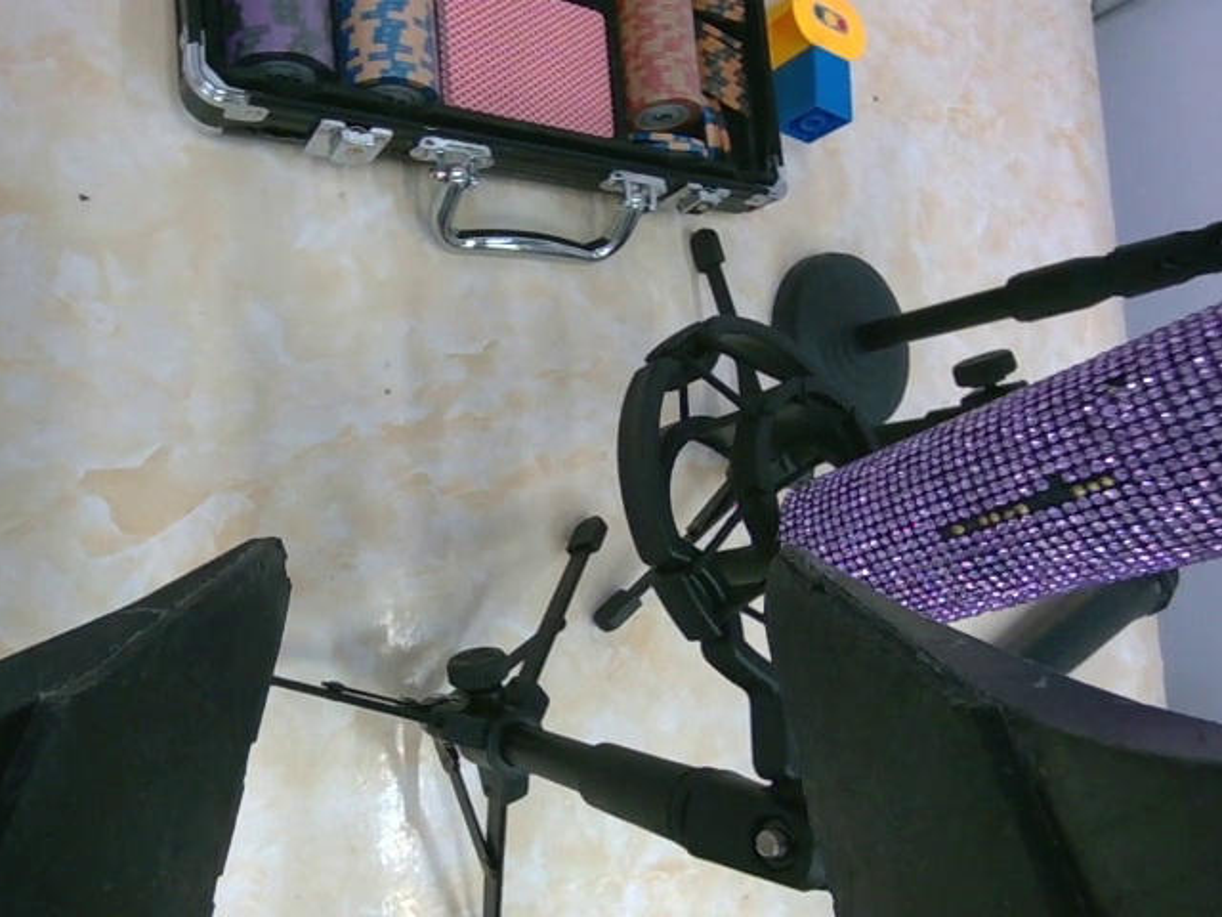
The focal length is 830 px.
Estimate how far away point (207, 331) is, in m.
0.31
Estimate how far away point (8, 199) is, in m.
0.28
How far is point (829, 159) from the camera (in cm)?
51.5
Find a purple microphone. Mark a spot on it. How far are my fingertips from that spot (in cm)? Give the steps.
Where the fingertips would meet: pixel (517, 566), depth ≈ 14.9 cm
Purple microphone: pixel (1131, 472), depth ≈ 13.3 cm
Ahead = object depth − fingertip depth = 13.3 − 14.9 = -1.6 cm
Right of the fingertips ≈ 10.0 cm
Down from the fingertips ≈ -1.7 cm
Straight-line distance = √(ahead² + right² + down²) = √((-1.6)² + 10.0² + (-1.7)²) = 10.3 cm
